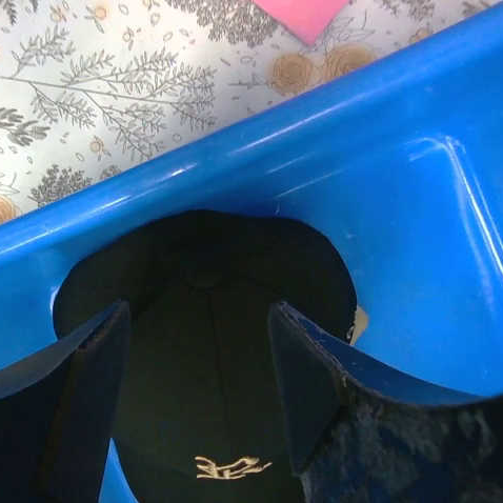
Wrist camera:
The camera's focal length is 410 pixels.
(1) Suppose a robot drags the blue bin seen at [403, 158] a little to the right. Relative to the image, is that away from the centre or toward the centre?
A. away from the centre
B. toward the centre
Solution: A.
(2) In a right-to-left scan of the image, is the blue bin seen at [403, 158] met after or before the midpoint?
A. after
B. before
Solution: B.
